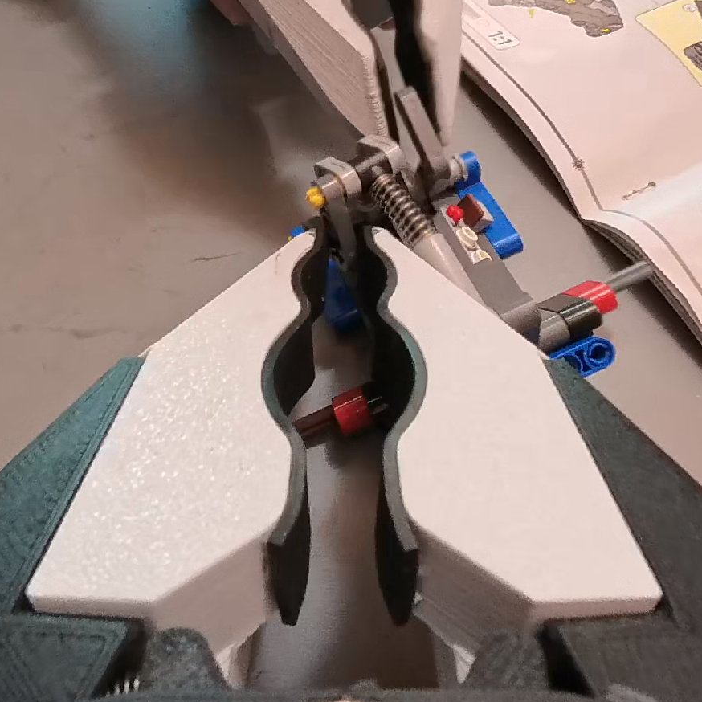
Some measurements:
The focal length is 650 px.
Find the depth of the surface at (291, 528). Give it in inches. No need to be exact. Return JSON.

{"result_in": 3}

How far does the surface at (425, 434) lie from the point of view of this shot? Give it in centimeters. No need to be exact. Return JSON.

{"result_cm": 8}

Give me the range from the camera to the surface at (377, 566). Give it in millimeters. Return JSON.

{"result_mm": 146}

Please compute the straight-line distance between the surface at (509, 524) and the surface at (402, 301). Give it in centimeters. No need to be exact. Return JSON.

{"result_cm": 4}

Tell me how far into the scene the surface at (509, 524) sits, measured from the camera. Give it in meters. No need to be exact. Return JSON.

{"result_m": 0.07}

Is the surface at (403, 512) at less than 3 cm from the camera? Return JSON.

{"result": false}

